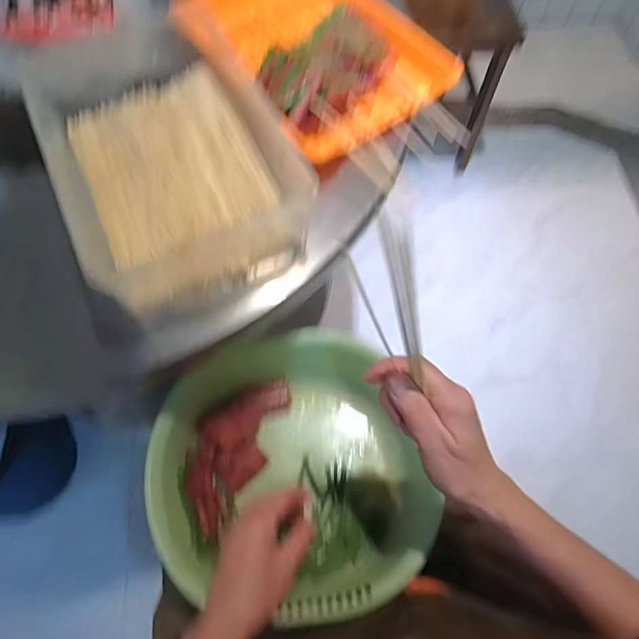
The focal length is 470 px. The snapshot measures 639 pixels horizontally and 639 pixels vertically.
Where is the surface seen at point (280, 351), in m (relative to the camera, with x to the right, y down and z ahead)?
(-0.047, 0.038, 0.562)

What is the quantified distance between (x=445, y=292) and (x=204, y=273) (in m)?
0.91

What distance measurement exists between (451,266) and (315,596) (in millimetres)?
988

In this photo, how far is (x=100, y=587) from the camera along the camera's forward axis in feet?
3.67

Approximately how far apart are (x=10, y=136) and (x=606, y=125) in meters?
1.65

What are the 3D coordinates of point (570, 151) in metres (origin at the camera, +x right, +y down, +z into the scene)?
(0.760, -0.508, 1.427)

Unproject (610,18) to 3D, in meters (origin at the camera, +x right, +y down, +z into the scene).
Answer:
(0.980, -1.015, 1.586)

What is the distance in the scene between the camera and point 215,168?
480 millimetres

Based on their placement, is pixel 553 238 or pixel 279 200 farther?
pixel 553 238

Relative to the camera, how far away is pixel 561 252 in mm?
1317

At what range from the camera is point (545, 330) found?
1.15m

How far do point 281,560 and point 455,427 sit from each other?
19.2 centimetres

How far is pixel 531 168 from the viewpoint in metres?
1.41

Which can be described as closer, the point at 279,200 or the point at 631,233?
the point at 279,200

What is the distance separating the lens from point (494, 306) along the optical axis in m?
1.19

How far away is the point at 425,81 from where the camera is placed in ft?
1.73

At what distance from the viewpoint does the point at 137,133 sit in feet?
1.64

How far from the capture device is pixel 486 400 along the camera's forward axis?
3.788ft

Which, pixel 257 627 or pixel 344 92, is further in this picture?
pixel 344 92

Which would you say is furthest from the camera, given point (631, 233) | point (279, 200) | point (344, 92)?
point (631, 233)

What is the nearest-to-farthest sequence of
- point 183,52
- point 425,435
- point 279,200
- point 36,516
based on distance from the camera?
point 425,435 < point 279,200 < point 183,52 < point 36,516

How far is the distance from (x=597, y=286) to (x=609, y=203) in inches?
11.15

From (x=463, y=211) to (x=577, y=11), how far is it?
3.020 feet
